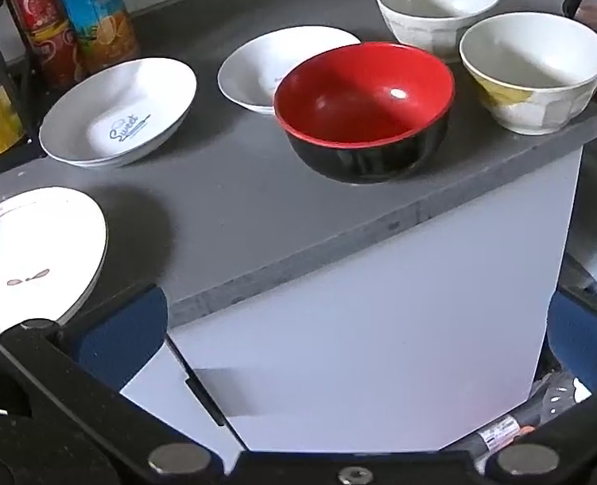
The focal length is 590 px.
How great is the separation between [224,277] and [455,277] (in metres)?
0.251

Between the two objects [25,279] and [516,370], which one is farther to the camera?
[516,370]

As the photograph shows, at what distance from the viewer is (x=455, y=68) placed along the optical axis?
59.7 centimetres

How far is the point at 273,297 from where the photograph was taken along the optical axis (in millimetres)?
510

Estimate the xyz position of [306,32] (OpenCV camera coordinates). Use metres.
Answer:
(0.007, -0.242, 0.655)

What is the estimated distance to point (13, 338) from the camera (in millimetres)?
88

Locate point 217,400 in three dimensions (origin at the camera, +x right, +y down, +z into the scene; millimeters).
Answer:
(-83, 160, 578)

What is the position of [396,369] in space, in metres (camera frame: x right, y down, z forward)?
(0.112, 0.151, 0.679)

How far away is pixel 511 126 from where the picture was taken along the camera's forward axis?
50.4cm

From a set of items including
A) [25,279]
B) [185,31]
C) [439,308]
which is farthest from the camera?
[185,31]

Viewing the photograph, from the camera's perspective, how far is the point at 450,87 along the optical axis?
0.462 meters

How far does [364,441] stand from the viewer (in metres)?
0.787

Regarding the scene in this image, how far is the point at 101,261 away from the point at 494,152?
356 mm

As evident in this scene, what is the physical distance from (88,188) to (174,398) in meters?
0.228

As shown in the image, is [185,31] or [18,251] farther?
[185,31]

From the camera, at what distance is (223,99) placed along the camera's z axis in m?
0.655

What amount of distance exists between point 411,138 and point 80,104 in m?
0.420

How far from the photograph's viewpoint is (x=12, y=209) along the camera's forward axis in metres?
0.534

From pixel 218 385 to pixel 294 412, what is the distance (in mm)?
131

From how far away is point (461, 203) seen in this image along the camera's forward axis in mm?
511

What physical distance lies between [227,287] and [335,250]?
0.311 feet

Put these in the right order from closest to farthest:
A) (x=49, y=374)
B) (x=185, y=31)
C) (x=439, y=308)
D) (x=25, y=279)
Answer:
(x=49, y=374), (x=25, y=279), (x=439, y=308), (x=185, y=31)
